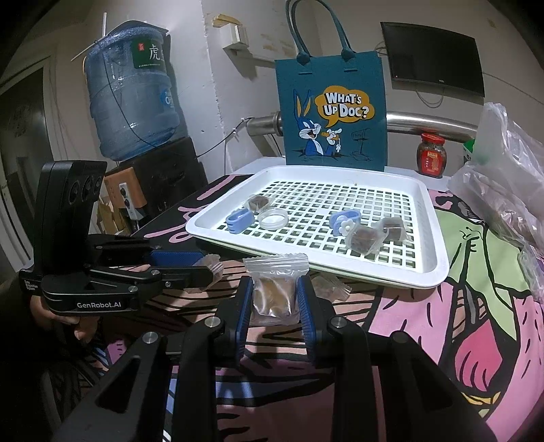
1. the depth at the point at column 396, row 104 in cm? No need to be exact. Digits only.
111
2. Kindly provide the distance between the point at column 430, row 154 and the point at column 354, row 352. Give it in cm. No need to be exact. Digits only.
50
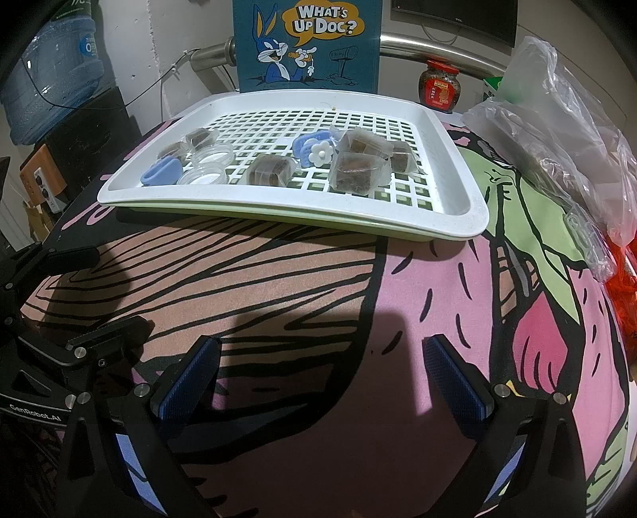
3. the depth at the point at column 186, row 312 in cm? No need to be exact. Digits only.
12
4. Kindly provide the distance between the point at column 155, row 219 and the point at column 186, row 312. Give it in cm. No need to be exact. Digits only.
11
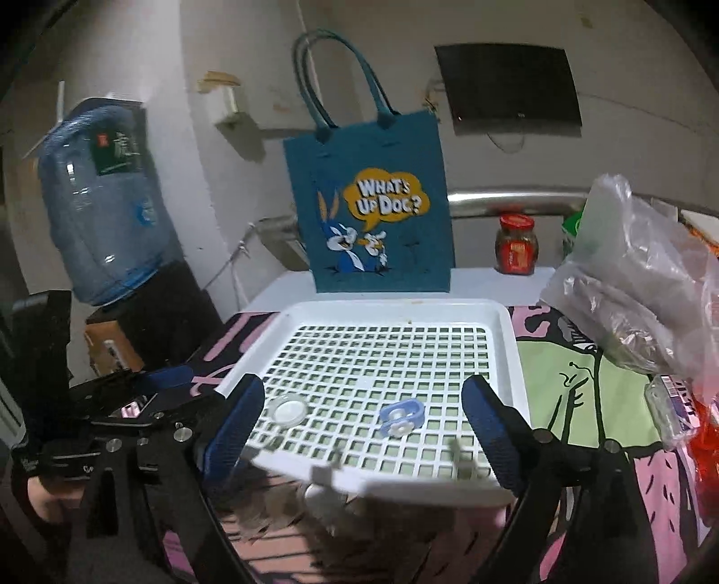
5. the depth at the point at column 580, row 263 in cm? No need to be exact. Digits only.
29
6. Kindly provide the distance between the point at column 580, row 263 and the point at column 434, row 497. Give it in cm. No need to be exact. Digits only.
34
